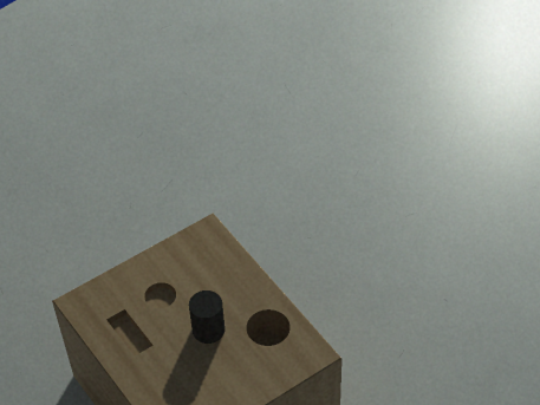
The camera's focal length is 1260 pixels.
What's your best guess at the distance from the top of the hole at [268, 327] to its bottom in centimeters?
1.8
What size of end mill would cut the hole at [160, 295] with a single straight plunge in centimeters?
1.3
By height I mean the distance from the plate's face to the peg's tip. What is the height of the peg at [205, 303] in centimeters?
1.8
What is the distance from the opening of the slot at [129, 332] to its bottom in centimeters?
0.4
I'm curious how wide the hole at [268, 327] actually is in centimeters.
1.8
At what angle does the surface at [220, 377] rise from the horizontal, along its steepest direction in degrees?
0
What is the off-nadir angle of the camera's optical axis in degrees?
40
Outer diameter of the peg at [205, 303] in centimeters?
1.3
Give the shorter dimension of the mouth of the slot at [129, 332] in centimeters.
0.9
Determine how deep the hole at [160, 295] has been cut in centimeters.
0.4
